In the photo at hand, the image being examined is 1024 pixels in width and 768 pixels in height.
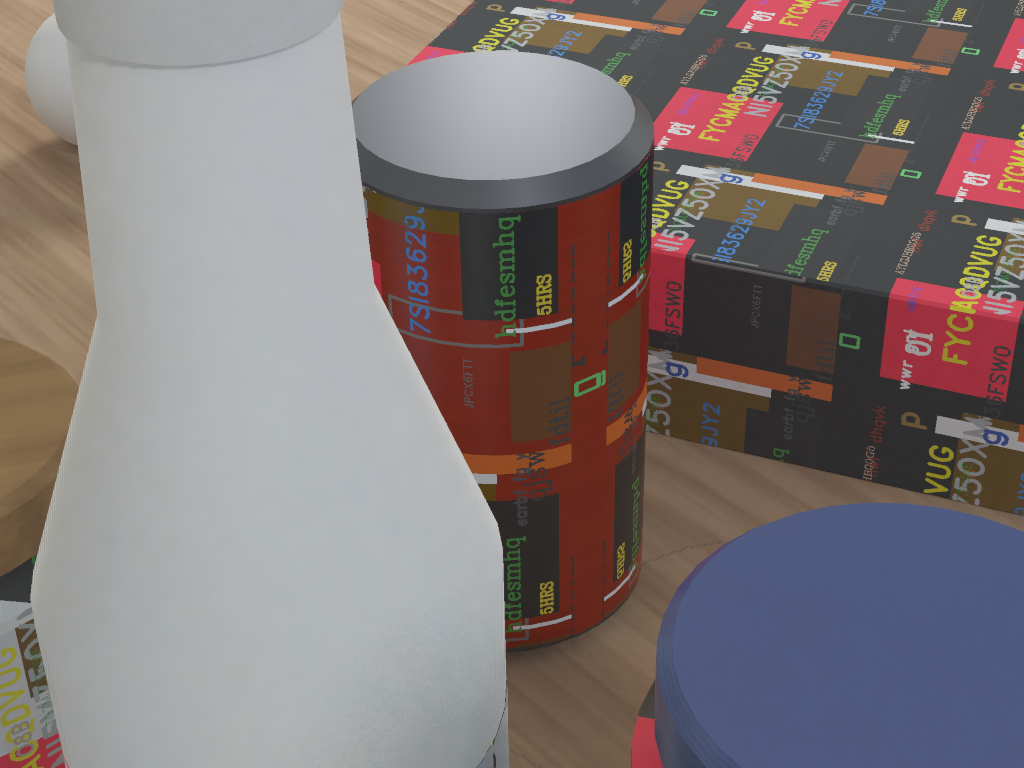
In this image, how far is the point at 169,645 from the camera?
0.690 feet

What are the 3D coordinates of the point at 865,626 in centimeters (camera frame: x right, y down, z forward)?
(4.5, 3.1, 23.6)

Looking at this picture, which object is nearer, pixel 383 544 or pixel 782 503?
pixel 383 544

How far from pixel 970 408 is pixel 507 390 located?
0.13m

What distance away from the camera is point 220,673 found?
21.0cm

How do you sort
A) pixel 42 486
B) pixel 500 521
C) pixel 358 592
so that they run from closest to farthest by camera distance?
pixel 358 592 → pixel 42 486 → pixel 500 521

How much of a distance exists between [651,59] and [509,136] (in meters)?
0.19

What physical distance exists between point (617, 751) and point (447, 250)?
0.12m

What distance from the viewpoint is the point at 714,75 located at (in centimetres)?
53.7

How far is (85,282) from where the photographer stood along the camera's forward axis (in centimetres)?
55.7

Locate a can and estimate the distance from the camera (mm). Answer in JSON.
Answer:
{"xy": [525, 305], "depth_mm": 364}

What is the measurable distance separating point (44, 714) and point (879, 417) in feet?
0.73

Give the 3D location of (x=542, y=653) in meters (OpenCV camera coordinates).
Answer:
(0.007, 0.061, 0.421)

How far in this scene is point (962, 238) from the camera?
45.9 centimetres

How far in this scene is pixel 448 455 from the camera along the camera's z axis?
0.739ft

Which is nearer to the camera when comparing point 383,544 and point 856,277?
point 383,544

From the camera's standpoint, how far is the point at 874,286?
1.447 ft

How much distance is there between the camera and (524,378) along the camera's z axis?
14.70 inches
